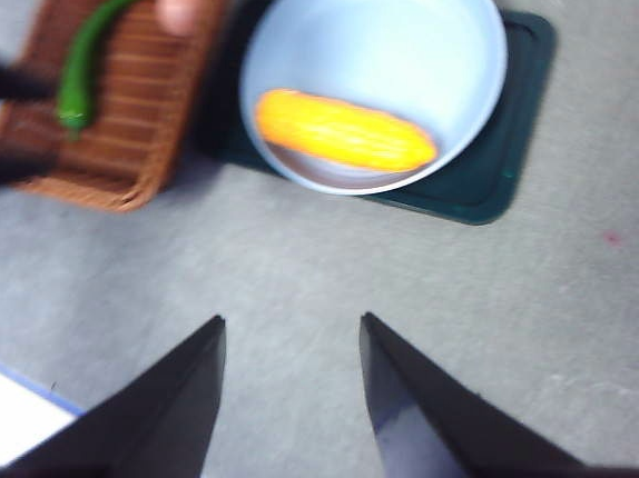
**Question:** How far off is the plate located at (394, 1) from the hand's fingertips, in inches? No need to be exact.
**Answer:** The gap is 14 inches.

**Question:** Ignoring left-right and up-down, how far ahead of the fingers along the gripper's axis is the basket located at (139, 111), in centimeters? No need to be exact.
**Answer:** Roughly 36 centimeters ahead of the tips.

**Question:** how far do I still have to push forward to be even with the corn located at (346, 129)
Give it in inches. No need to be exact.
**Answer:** It's 10 inches.

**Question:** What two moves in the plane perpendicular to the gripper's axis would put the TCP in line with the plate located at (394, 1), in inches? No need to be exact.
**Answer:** Move 3 inches right and 3 inches up.

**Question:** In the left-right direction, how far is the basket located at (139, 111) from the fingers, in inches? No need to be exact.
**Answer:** Probably 6 inches left.

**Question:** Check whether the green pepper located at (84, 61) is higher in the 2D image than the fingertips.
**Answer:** Yes.

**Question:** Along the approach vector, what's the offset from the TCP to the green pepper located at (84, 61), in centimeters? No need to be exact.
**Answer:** Approx. 38 centimeters.

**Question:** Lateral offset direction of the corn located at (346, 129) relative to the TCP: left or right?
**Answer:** Should be right.

